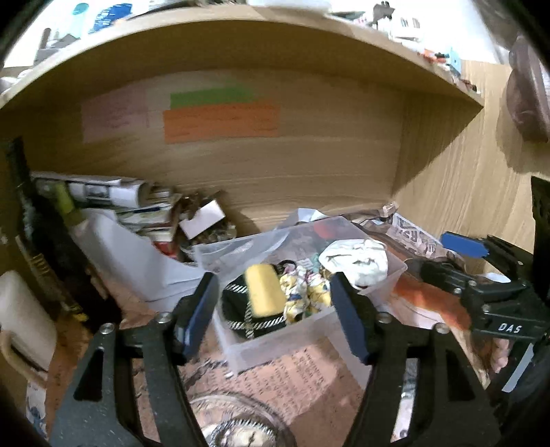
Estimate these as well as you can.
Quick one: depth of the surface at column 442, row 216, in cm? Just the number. 34.6
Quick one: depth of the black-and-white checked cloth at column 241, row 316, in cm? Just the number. 23.0
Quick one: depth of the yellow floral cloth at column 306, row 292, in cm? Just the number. 25.2
